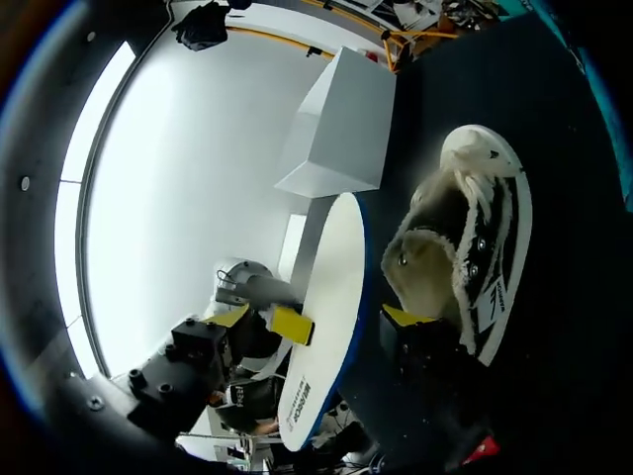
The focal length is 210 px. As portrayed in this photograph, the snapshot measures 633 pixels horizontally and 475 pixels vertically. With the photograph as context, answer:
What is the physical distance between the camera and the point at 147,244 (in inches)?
47.48

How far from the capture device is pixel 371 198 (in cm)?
37.7

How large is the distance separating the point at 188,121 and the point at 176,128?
108mm

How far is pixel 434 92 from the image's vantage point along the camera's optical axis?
242 mm

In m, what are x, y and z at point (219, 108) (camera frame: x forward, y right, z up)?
(1.251, -0.755, 0.976)

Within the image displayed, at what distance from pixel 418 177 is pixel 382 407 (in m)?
0.34

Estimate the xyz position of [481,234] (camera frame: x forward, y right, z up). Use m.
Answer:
(0.101, 0.102, 0.001)

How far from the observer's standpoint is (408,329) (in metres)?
0.08

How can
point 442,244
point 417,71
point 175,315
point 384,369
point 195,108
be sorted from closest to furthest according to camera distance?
point 442,244 → point 384,369 → point 417,71 → point 195,108 → point 175,315

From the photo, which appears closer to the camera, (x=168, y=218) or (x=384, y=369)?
(x=384, y=369)

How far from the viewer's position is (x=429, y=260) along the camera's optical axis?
0.14 metres

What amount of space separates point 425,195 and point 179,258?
1.63 meters

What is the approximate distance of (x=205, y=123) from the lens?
1.24 metres

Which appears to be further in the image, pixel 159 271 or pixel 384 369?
pixel 159 271

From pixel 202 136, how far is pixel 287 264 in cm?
114.9

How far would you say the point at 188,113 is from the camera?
3.853ft

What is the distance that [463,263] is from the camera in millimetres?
95

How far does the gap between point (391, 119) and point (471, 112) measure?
7.58 inches

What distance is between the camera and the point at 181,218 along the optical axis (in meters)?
1.29

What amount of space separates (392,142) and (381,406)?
439mm

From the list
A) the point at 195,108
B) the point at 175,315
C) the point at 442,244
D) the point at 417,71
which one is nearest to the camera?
the point at 442,244

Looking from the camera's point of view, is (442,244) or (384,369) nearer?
(442,244)

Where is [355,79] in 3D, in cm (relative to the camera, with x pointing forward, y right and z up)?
(31.2, 7.2, 29.7)
